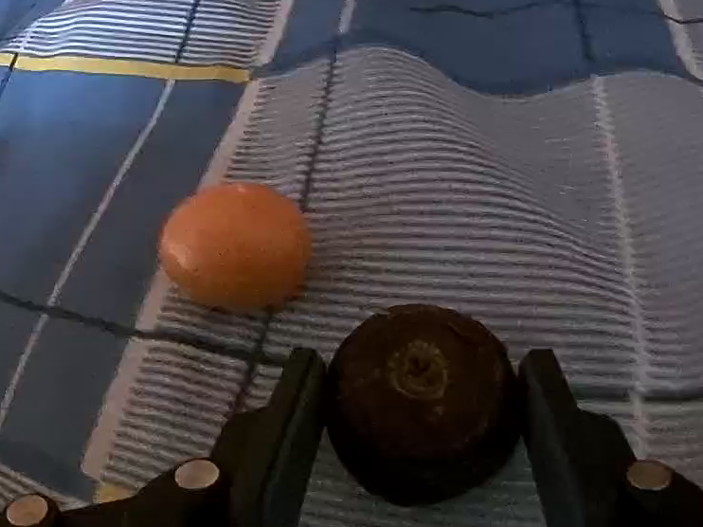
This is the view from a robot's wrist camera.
Operator: If the photo were rotated 180 degrees, would the blue plaid bedcover at pixel (x=623, y=164) be to the right or left of the orange at pixel (x=234, y=245)?
Robot: left
Operator: If the orange at pixel (x=234, y=245) swapped spots with whatever lies at the centre of the frame, would the centre item head left or right?
Robot: left
Operator: Looking from the camera, where would a wedge on the dark round fruit at pixel (x=423, y=415) stop it from drifting sideways into the blue plaid bedcover at pixel (x=623, y=164), left or right?
Robot: right
Operator: If the two objects were slid sideways until they lined up along the camera's line of sight, which would be blocked from view, the blue plaid bedcover at pixel (x=623, y=164) or the dark round fruit at pixel (x=423, y=415)?
Robot: the blue plaid bedcover
Operator: If I tell someone to run a cable straight from the camera to one object, which needs less cable, the blue plaid bedcover at pixel (x=623, y=164) or the dark round fruit at pixel (x=423, y=415)?
Robot: the dark round fruit
